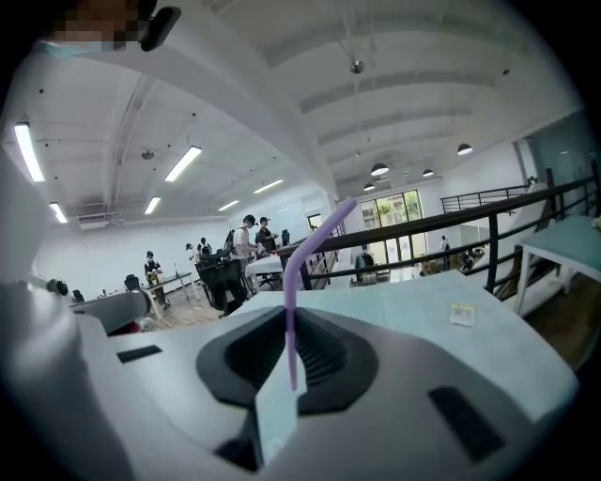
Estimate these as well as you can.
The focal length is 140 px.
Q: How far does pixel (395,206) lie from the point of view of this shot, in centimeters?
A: 533.6 centimeters
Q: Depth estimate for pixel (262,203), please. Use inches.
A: 226.4 inches
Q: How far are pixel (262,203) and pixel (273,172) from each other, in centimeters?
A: 134.6 centimeters
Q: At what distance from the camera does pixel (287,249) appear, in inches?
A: 40.0 inches
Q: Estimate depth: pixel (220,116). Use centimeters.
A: 202.6 centimeters
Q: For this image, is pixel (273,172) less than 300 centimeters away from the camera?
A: No
